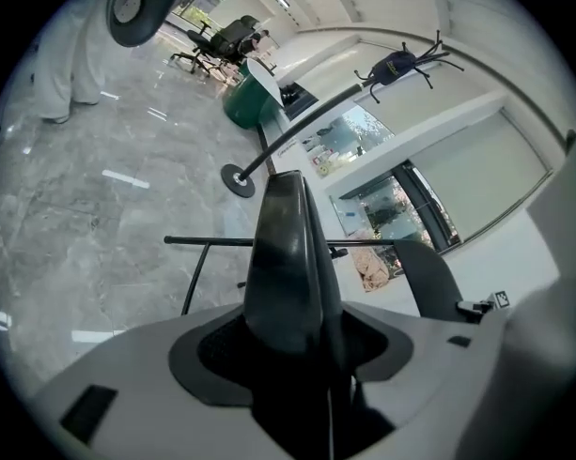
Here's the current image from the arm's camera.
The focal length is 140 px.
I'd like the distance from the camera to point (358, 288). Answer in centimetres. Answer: 75.6 centimetres
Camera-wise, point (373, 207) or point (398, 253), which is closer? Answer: Point (398, 253)
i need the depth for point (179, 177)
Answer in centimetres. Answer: 60.6 centimetres
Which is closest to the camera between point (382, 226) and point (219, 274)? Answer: Point (219, 274)
